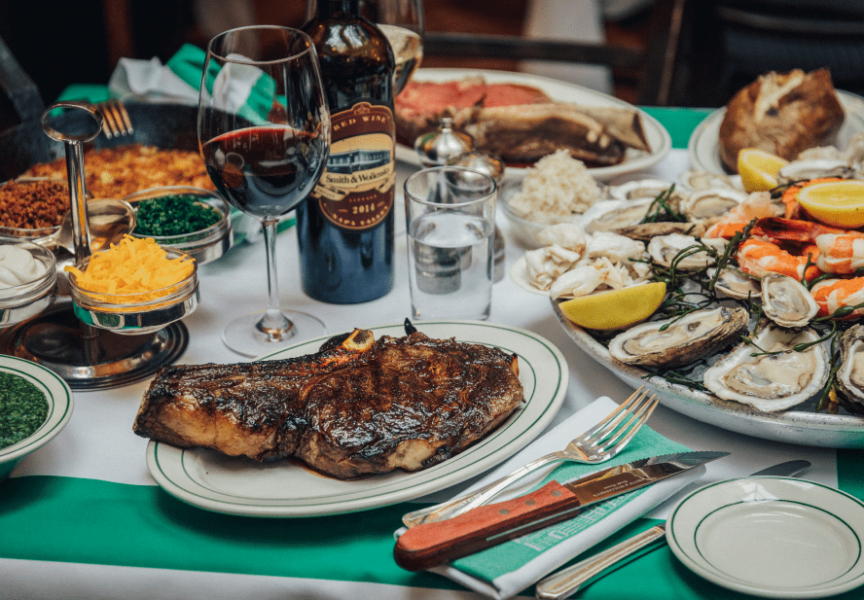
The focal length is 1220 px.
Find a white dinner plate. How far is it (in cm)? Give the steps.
Position in the image: (375, 490)
Opposite edges: (179, 499), (567, 376)
Size in pixels = √((567 - 179)² + (499 - 376)²) = 407 px
True size ≈ 26.2 cm
Distance = focal length · true size / size in pixels = 1220 · 26.2 / 407 = 78.5 cm
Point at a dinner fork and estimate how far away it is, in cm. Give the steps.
Position in the image: (575, 451)
Opposite edges: (406, 525), (655, 406)
Size in pixels = √((655 - 406)² + (525 - 406)²) = 276 px
True size ≈ 18.4 cm
Distance = focal length · true size / size in pixels = 1220 · 18.4 / 276 = 81.3 cm
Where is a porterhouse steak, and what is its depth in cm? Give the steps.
Position in the image: (341, 403)
Opposite edges: (136, 417), (522, 394)
Size in pixels = √((522 - 136)² + (417 - 394)²) = 387 px
True size ≈ 25.1 cm
Distance = focal length · true size / size in pixels = 1220 · 25.1 / 387 = 79.1 cm
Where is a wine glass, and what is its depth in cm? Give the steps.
Position in the image: (265, 151)
Opposite edges: (262, 25), (270, 349)
Size in pixels = √((270 - 262)² + (349 - 25)²) = 324 px
True size ≈ 23.4 cm
Distance = focal length · true size / size in pixels = 1220 · 23.4 / 324 = 88.1 cm
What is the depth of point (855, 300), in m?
0.85
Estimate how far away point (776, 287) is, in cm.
87.4
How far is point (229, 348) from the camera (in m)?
0.96
